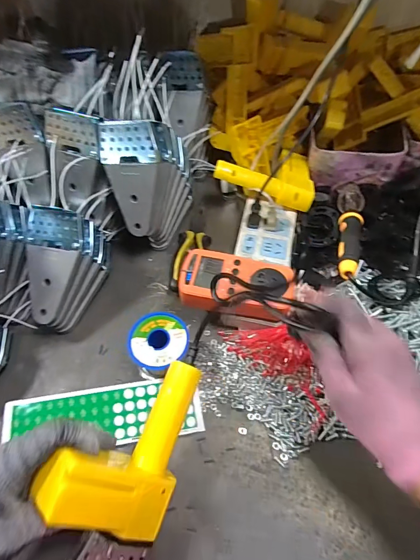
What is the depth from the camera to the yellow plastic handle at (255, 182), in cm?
48.8
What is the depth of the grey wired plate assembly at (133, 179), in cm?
41.7
